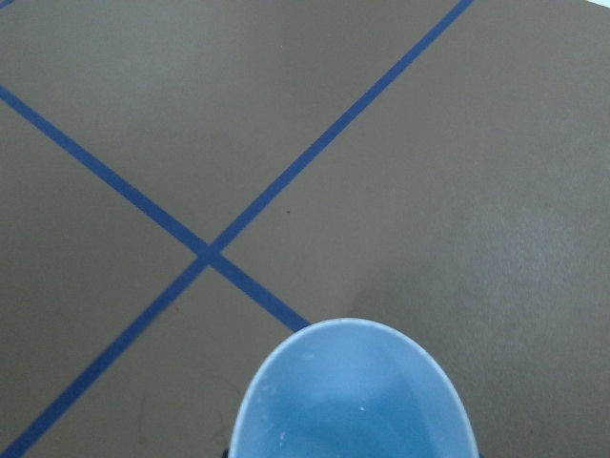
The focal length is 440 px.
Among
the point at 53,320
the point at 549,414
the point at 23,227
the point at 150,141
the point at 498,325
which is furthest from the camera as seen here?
the point at 150,141

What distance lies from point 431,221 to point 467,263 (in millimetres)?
36

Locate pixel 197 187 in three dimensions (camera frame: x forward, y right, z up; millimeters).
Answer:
(322, -79, 29)

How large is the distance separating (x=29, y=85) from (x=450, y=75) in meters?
0.371

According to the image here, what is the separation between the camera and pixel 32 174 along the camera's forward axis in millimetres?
340

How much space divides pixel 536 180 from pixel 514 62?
0.123m

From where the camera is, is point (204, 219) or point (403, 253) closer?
point (403, 253)

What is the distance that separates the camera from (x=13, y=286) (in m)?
0.289

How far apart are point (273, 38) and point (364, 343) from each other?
0.332m

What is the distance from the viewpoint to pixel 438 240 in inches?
11.24

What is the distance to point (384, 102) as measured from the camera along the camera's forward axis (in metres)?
0.354

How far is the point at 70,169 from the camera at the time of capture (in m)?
0.340

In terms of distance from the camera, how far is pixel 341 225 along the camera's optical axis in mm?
297

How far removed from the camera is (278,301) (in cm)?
27.2

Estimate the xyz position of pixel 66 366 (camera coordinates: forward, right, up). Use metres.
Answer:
(0.259, -0.141, -0.082)

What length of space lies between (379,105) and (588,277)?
0.191m

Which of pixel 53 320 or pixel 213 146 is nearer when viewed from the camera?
pixel 53 320

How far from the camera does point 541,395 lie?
0.234 m

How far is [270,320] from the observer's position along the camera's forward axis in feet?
0.872

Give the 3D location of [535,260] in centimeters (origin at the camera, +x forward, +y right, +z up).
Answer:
(27.4, 14.3, -2.1)

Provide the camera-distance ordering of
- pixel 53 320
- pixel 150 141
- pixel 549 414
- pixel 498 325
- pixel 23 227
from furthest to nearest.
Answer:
pixel 150 141 > pixel 23 227 > pixel 53 320 > pixel 498 325 > pixel 549 414

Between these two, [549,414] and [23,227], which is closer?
[549,414]

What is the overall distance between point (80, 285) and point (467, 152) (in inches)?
11.14
